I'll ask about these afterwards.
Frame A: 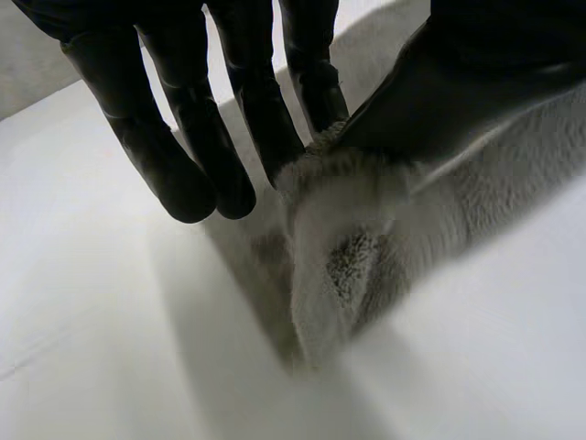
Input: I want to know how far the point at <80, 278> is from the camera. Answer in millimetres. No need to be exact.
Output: Approx. 257 millimeters
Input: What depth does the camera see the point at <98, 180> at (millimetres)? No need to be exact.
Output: Approx. 340 millimeters
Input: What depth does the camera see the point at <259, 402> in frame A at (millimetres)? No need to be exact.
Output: Approx. 177 millimeters
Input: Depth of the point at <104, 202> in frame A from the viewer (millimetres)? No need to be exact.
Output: Approx. 311 millimeters
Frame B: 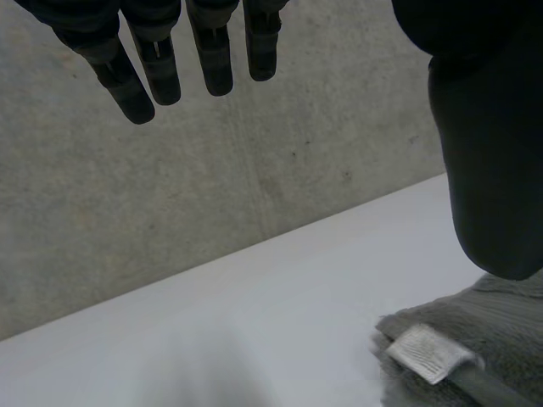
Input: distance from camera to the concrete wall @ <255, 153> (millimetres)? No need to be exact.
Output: Approx. 657 millimeters
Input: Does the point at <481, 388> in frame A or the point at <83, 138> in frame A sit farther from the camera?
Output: The point at <83, 138> in frame A
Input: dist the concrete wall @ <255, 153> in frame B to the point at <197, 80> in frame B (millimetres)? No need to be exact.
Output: Approx. 170 millimeters
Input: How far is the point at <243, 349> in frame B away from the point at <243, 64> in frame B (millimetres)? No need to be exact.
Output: Approx. 508 millimeters
